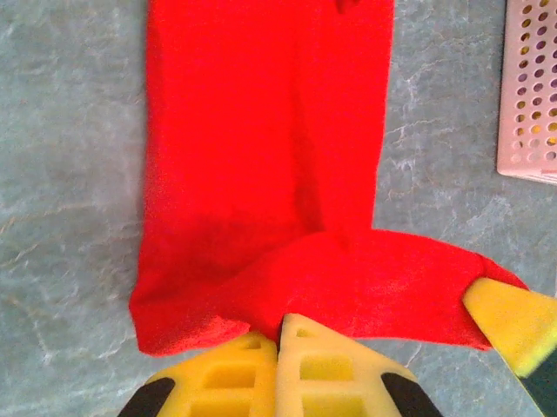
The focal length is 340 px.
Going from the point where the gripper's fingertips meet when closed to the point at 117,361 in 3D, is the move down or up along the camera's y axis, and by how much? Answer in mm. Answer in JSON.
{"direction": "down", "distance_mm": 49}

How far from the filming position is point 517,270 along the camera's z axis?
1.413 ft

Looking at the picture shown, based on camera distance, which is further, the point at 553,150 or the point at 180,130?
the point at 553,150

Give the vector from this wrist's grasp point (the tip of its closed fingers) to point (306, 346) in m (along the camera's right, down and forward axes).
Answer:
(0.006, -0.005, -0.019)

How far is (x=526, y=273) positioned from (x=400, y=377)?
491mm

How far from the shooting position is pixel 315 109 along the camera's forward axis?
236mm

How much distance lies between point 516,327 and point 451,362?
265 mm

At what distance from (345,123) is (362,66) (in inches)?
1.93

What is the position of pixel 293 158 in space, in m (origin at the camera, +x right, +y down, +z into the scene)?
(0.013, -0.035, 0.236)

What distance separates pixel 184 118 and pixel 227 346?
0.150 metres

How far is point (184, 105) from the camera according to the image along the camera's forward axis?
0.639ft

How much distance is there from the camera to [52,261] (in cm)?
16.9

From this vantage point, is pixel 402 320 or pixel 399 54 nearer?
pixel 402 320

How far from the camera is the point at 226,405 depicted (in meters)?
0.058

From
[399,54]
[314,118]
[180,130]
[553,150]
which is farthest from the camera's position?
[553,150]

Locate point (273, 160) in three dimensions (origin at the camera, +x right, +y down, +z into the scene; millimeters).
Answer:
(0, -33, 229)

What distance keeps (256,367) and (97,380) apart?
157 mm

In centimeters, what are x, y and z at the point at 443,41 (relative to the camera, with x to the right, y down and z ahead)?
(16.5, -16.4, 33.0)

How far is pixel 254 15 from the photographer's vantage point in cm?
21.4

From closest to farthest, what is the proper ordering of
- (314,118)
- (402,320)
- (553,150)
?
(402,320) < (314,118) < (553,150)

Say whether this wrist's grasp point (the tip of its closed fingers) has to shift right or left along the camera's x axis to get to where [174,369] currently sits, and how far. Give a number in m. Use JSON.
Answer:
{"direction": "left", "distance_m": 0.021}

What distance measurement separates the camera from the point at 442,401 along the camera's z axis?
1.157 ft

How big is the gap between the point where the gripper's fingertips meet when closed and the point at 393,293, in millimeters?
80

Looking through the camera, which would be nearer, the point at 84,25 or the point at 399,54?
the point at 84,25

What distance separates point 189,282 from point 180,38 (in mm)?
138

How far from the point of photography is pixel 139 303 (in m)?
0.184

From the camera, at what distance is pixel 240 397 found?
59 millimetres
